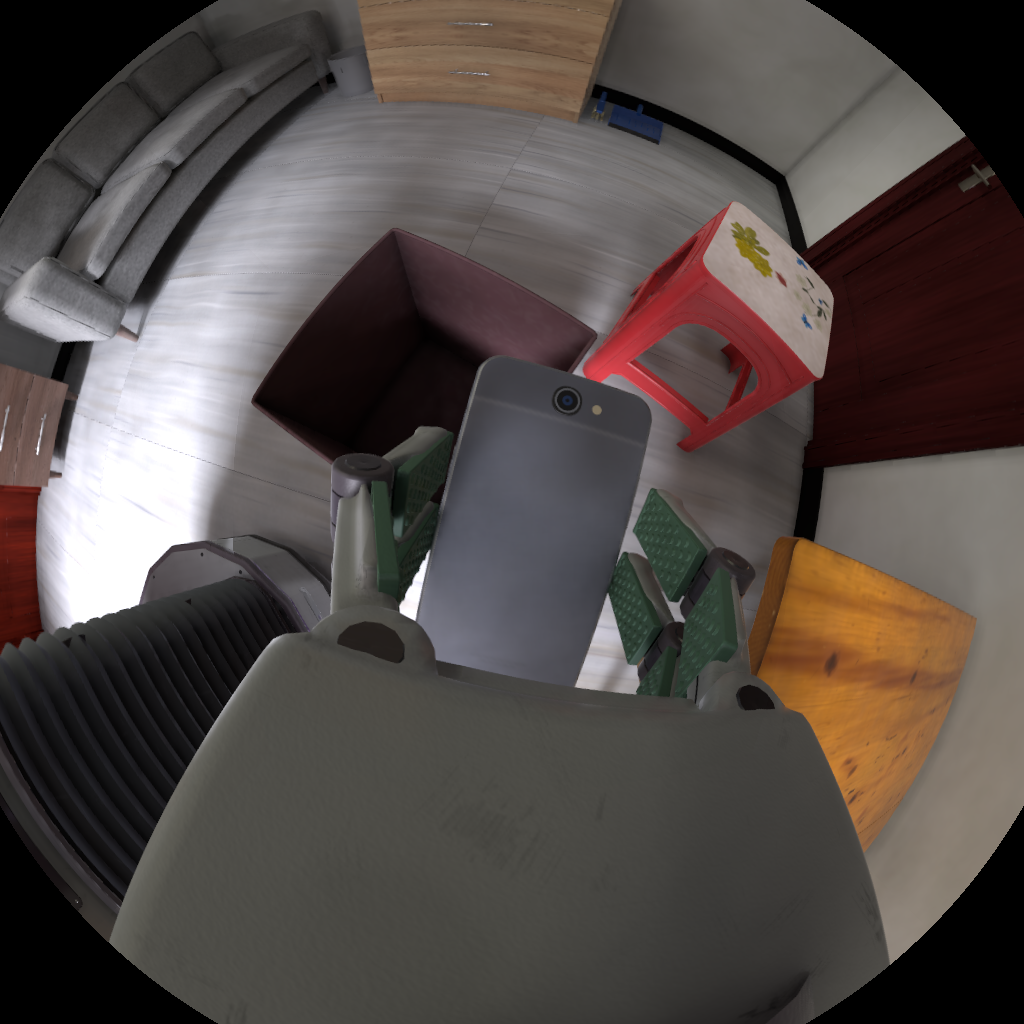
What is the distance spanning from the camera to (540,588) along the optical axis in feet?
0.474

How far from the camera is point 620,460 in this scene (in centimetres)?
14.2

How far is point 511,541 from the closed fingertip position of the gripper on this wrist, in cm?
1.7

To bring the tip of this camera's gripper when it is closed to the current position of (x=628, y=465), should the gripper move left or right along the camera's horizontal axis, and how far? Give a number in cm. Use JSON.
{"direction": "right", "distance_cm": 3.9}

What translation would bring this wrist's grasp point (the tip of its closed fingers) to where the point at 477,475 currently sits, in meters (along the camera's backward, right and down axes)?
(-0.011, -0.023, -0.022)

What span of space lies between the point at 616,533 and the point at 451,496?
70 mm

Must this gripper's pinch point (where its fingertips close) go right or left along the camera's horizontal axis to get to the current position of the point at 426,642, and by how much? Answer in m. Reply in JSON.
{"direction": "left", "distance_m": 0.020}

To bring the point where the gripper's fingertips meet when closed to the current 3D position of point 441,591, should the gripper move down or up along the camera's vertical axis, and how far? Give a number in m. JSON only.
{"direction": "down", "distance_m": 0.025}

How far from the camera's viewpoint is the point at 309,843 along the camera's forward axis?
0.015 m

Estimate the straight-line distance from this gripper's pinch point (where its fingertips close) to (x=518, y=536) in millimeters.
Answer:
16

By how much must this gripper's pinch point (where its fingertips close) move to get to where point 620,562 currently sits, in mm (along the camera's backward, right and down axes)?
(-15, 36, 13)

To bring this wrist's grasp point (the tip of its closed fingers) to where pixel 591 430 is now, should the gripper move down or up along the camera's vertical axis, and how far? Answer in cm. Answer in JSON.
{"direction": "up", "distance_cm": 4.1}

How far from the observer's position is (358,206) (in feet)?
2.534

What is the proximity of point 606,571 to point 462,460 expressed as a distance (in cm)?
7.5

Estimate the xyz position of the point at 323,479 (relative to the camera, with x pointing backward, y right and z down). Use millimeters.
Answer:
(-782, -460, -79)

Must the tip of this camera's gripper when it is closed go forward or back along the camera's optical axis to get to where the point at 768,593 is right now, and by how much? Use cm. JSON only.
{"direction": "forward", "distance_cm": 3.5}

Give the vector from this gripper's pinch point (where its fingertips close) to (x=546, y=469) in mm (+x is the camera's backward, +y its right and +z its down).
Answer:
(-12, 4, -25)

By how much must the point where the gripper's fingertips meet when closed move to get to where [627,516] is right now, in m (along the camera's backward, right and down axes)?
(-0.016, 0.039, -0.006)

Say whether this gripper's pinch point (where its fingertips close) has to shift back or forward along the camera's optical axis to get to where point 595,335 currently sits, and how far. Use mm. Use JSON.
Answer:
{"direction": "forward", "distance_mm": 300}

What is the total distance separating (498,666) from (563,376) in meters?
0.127
